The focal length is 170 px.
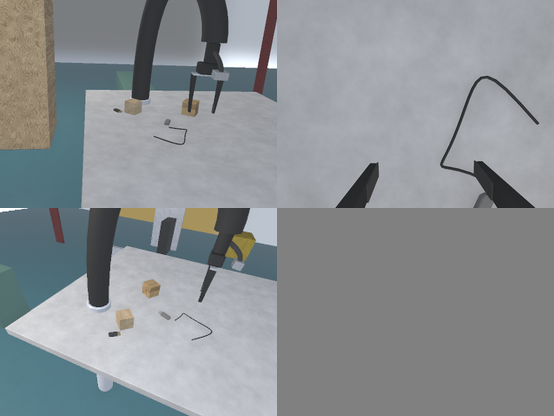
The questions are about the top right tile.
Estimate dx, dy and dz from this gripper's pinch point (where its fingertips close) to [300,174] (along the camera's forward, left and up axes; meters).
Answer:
(0.075, 0.149, -0.036)

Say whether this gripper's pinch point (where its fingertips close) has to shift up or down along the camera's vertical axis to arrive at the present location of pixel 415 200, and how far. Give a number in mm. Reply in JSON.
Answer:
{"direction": "down", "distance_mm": 76}

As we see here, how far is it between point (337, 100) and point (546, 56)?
256mm

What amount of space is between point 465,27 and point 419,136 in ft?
0.459

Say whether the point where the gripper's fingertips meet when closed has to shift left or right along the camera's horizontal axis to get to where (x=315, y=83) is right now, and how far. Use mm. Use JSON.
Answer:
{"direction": "left", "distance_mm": 124}

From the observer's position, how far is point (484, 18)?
0.193m

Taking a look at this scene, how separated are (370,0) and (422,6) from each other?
0.189 ft

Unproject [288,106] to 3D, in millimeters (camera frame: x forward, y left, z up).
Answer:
(194, 148, -3)

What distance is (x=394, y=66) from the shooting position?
19.4cm

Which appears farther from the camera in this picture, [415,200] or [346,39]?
[415,200]

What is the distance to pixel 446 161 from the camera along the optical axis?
0.212 meters

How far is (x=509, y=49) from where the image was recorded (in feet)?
0.652

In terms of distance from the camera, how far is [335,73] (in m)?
0.192

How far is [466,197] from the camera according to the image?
21.9 cm

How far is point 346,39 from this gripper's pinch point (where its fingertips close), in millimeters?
161

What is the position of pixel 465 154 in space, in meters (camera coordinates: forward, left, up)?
(0.212, -0.064, -0.065)

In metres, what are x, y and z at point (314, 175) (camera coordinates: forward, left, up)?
(0.205, 0.125, -0.089)

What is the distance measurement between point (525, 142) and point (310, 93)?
27.1 centimetres

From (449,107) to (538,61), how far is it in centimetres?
12.3

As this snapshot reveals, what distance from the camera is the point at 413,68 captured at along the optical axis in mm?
196

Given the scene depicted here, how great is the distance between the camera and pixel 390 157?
207mm

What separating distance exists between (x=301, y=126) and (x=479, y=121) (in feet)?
0.709

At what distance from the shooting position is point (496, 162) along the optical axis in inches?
8.47
